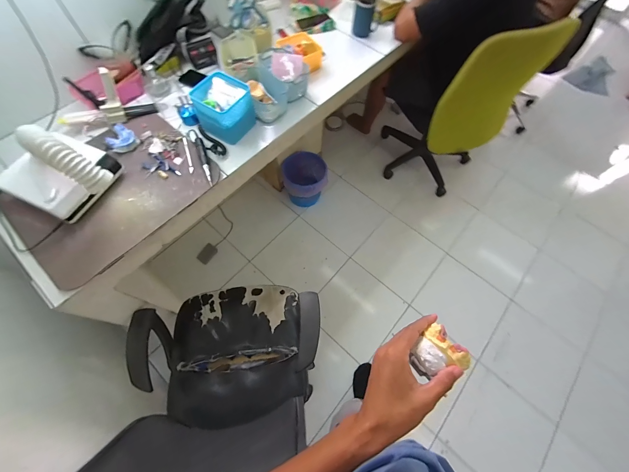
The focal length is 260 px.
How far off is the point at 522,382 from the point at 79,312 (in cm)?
169.6

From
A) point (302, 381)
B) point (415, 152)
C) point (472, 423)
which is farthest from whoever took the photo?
point (415, 152)

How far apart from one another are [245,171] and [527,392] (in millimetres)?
1541

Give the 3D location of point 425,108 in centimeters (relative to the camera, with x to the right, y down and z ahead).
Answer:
(56.5, -64.6, 134.6)

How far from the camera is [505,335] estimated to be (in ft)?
4.192

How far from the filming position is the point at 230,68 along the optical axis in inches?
33.64

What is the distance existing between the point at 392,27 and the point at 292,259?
114.8 cm

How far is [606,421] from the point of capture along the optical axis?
1344mm

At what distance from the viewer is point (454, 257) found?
4.857ft

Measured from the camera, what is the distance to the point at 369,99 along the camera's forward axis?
67.43 inches

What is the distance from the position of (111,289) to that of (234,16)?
977mm

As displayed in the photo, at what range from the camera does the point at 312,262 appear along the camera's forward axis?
1462 mm

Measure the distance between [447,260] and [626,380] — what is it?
3.619 ft

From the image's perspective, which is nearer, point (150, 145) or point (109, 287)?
point (109, 287)

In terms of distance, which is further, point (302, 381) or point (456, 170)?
point (456, 170)

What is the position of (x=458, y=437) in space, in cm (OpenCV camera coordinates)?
(63.9, 89.5, 117.9)

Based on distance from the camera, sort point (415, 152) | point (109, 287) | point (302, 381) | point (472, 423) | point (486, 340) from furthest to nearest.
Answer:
point (415, 152), point (486, 340), point (472, 423), point (302, 381), point (109, 287)

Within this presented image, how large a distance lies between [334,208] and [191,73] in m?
1.028

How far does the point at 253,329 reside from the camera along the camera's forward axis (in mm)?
962

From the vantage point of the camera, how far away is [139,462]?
20.78 inches

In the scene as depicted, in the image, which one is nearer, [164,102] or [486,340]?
[164,102]

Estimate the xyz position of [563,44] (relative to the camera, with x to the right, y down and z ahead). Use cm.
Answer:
(116.7, -89.6, 124.2)

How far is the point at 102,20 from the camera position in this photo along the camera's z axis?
0.801 metres
